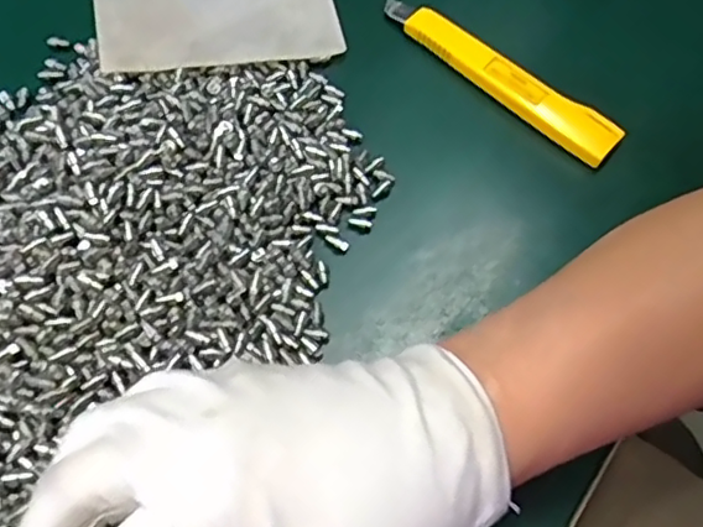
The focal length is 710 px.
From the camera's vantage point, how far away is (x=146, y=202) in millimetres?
285

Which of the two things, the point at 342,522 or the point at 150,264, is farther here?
the point at 150,264

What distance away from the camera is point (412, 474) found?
0.624 ft

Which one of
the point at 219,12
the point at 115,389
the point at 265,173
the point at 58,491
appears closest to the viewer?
the point at 58,491

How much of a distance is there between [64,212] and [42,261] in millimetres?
21

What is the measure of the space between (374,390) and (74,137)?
17.5cm

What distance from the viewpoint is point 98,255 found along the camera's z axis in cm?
27.7

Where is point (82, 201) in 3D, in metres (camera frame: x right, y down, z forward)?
(-0.106, -0.025, 0.282)

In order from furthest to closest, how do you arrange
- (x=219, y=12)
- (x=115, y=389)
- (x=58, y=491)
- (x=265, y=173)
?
(x=219, y=12) → (x=265, y=173) → (x=115, y=389) → (x=58, y=491)

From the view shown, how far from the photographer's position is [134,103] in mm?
304

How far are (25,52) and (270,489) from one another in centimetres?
25.4

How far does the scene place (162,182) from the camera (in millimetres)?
288

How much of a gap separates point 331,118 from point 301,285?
0.263 ft

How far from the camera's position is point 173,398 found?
0.645 ft

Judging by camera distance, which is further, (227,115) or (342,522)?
(227,115)

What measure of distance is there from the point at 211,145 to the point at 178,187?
23mm

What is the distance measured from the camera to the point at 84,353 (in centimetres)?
27.0

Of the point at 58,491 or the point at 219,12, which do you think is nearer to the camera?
the point at 58,491

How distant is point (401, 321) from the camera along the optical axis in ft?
0.933

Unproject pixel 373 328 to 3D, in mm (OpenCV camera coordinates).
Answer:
(9, 26, 284)

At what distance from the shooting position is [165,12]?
0.327 meters

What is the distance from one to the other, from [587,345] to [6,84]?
0.895 feet

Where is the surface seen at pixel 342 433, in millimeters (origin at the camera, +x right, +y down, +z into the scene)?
(-2, 44, 188)
